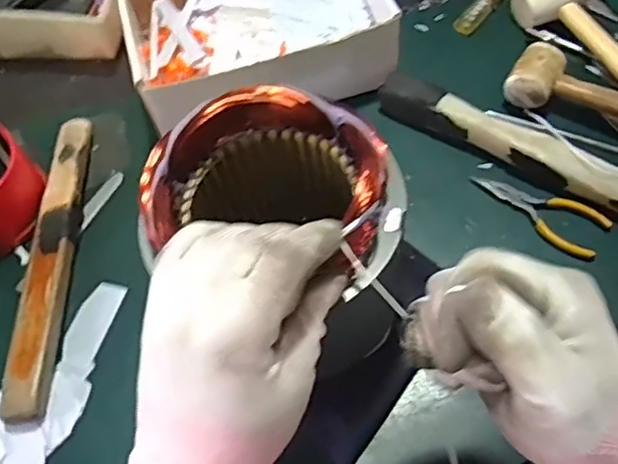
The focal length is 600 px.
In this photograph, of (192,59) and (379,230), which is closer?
(379,230)

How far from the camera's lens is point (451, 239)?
51.7 centimetres

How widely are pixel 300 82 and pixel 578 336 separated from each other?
15.97 inches

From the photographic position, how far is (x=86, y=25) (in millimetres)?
619

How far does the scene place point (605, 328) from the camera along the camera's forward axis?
0.242 metres

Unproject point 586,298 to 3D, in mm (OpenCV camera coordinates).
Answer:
(117, 28, 243)

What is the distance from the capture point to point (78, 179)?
0.550m

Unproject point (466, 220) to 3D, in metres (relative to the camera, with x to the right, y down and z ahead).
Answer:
(0.140, -0.010, 0.518)

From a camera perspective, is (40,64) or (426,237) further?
(40,64)

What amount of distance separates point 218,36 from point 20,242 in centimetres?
25.6

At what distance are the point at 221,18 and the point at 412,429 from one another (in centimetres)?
42.1

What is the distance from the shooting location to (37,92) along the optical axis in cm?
64.7

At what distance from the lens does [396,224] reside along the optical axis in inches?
13.59

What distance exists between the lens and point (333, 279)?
308 mm

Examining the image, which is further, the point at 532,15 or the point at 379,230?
the point at 532,15

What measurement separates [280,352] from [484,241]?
28.3cm

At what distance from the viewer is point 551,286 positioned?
236 mm

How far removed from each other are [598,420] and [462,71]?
44.2 centimetres

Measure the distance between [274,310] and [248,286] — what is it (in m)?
0.015

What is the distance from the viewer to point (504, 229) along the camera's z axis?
506mm

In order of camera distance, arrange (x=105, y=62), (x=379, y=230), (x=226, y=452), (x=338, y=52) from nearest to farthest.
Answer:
(x=226, y=452) < (x=379, y=230) < (x=338, y=52) < (x=105, y=62)

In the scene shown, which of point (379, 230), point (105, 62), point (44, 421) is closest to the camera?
point (379, 230)

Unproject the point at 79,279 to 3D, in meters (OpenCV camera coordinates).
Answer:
(-0.189, 0.039, 0.518)
